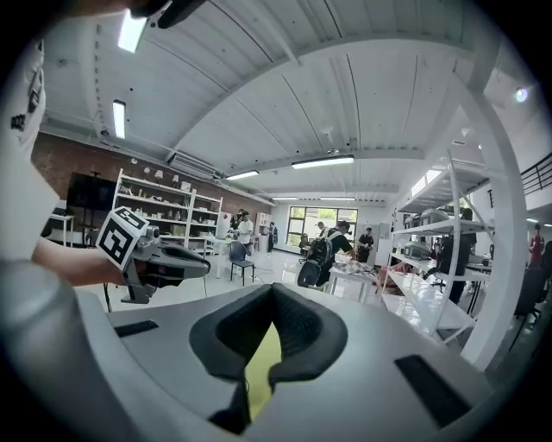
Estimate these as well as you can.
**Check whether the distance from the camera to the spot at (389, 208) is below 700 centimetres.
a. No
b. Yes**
b.

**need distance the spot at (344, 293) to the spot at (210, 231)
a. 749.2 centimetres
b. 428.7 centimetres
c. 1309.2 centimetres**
b.

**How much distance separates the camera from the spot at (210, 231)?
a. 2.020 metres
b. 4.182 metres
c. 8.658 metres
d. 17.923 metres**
b.

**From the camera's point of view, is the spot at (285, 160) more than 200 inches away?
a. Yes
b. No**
b.

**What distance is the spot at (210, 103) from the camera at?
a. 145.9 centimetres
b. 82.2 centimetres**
a.

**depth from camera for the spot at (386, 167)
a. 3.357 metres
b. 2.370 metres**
b.

